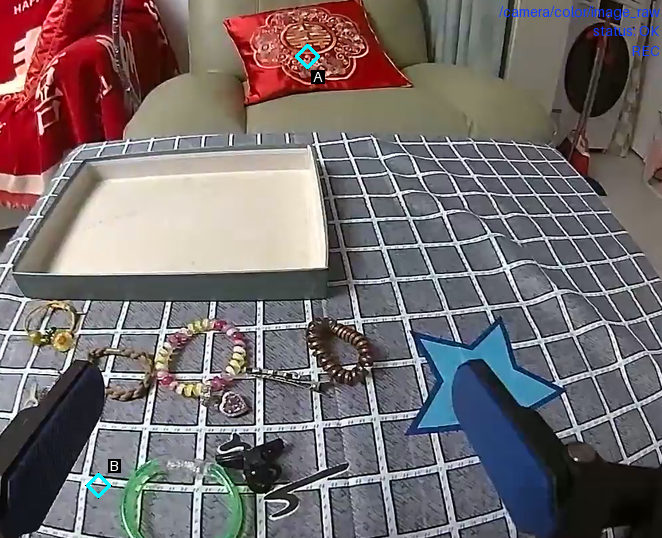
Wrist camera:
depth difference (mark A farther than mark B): 71.6 cm
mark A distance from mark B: 98.6 cm
